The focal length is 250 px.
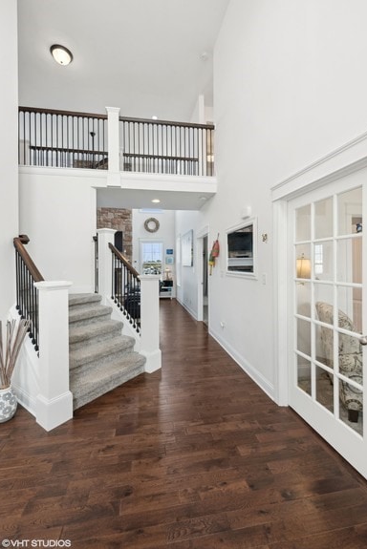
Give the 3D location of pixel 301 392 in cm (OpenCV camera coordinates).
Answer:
(107, 107, 228)

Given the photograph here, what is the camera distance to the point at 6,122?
2754mm

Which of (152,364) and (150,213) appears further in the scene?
(150,213)

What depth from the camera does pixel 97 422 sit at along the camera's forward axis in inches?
87.1

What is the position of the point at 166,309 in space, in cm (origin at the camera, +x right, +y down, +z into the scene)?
(-51, 108, 764)

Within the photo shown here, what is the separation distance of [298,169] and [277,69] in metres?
1.14

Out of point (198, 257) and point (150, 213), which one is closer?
point (198, 257)

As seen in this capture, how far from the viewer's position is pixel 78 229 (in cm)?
420

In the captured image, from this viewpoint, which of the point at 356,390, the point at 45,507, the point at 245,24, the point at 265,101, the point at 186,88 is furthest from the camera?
the point at 186,88

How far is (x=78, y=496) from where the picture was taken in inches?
59.4

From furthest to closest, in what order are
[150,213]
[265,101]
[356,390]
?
[150,213] > [265,101] > [356,390]

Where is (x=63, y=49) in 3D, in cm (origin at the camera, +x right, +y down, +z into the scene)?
(-225, -422, 459)

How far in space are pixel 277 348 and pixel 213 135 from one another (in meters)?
4.33

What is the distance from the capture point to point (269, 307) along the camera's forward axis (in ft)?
8.66

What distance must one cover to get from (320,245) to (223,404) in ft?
5.75

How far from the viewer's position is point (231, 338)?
12.5 ft

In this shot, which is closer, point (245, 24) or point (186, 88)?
point (245, 24)

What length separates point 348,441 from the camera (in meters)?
1.77

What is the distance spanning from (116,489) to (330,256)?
2159mm

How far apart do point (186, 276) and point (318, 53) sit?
6.26 meters

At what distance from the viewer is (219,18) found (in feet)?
13.4

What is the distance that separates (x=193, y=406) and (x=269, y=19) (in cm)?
399

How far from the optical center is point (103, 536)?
1293 mm
